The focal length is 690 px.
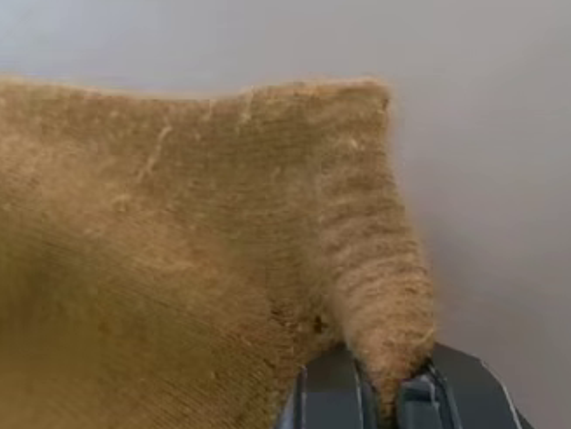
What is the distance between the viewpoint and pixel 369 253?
9.3 centimetres

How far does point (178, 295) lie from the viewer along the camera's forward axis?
0.102m

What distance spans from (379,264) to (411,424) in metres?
0.028

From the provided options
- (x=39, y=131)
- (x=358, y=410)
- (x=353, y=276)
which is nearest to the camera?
(x=358, y=410)

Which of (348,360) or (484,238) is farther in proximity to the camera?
(484,238)

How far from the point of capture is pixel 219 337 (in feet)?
0.323

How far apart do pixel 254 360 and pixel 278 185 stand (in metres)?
0.027

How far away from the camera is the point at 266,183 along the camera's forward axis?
0.107m

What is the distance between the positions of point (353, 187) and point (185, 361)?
0.035 metres

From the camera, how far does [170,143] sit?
0.374 feet

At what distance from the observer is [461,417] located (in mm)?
68

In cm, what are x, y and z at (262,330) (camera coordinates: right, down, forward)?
(-0.3, 1.7, 9.8)

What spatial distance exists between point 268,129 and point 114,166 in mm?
27

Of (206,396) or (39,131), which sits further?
(39,131)

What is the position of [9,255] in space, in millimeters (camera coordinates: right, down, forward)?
(-43, 7, 110)

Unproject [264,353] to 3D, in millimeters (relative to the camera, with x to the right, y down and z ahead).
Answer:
(-3, 20, 96)

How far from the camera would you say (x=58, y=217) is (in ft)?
0.361

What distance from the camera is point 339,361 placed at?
0.275 feet

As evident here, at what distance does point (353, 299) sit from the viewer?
0.090 metres

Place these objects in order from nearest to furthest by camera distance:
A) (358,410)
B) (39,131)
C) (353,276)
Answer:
(358,410)
(353,276)
(39,131)

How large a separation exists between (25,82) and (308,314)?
0.067m

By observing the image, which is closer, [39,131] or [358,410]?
[358,410]

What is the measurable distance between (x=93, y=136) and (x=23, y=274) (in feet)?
0.085
